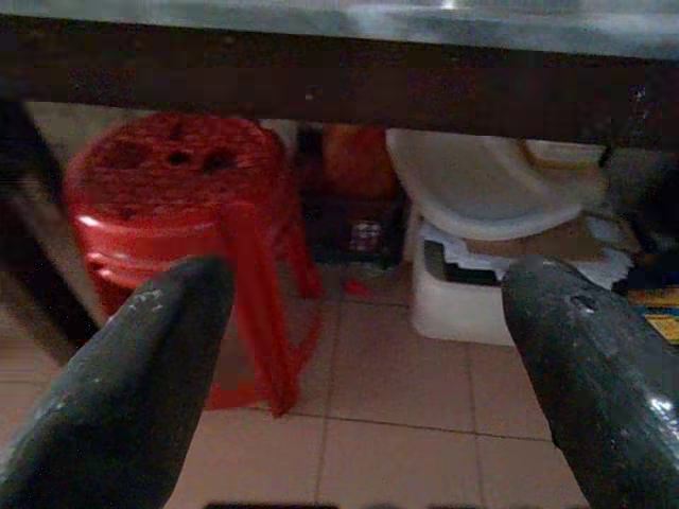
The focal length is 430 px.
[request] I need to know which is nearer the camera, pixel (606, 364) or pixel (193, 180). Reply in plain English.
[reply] Closer: pixel (606, 364)
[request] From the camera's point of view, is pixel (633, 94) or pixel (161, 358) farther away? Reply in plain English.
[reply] It's pixel (633, 94).
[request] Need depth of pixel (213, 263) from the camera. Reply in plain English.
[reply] 9.3 cm.
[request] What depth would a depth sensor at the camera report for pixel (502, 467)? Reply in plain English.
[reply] It's 75.8 cm away.
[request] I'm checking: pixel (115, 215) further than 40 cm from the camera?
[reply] yes
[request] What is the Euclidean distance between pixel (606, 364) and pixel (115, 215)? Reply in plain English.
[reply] Looks like 50.9 cm.
